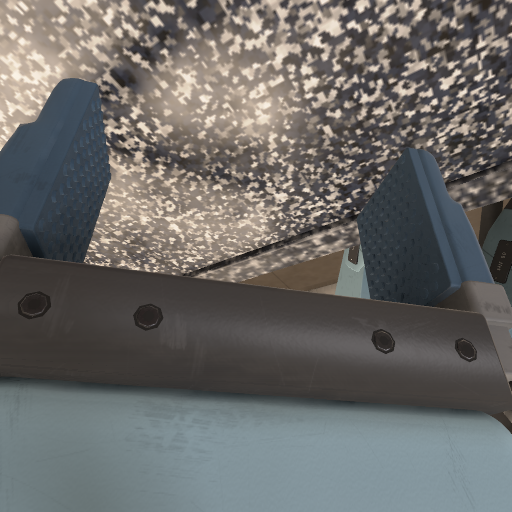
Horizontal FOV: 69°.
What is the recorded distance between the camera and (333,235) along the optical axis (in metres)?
0.273

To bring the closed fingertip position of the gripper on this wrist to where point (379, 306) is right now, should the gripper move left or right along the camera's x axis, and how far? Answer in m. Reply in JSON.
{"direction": "right", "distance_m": 0.026}

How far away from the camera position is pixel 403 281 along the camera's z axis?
111 millimetres

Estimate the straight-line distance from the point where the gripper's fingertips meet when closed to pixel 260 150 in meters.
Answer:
0.095

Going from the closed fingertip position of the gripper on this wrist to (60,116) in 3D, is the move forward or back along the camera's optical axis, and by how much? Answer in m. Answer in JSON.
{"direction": "back", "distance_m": 0.035}

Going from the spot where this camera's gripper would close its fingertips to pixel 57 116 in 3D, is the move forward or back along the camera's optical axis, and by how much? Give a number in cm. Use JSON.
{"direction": "back", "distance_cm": 3.5}

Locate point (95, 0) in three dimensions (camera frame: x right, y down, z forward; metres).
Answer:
(-0.067, -0.106, 0.154)

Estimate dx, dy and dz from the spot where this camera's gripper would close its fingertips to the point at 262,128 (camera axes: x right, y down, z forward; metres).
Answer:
(0.005, -0.038, 0.077)

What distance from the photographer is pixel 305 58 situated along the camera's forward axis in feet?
0.568

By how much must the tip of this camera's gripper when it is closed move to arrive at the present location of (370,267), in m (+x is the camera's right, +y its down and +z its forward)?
(0.042, 0.036, 0.004)

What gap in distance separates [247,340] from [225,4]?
15.1cm

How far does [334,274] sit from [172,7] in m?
1.939

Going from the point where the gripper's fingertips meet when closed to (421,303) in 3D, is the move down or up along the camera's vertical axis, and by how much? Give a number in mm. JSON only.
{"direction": "down", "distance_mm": 45}

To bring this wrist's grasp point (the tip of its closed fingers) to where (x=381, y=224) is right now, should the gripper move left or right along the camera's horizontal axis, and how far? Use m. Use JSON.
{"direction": "right", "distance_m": 0.045}

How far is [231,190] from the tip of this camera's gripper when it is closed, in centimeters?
11.9

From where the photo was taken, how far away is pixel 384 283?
0.402 feet

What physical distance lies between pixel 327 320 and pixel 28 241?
6.4 centimetres

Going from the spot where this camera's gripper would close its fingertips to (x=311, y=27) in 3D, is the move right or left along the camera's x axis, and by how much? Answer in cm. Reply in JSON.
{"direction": "right", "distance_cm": 2.6}

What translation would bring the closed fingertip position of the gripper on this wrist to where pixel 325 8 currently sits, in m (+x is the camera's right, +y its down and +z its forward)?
(0.031, -0.072, 0.028)

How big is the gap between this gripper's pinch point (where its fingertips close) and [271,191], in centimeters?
11.9
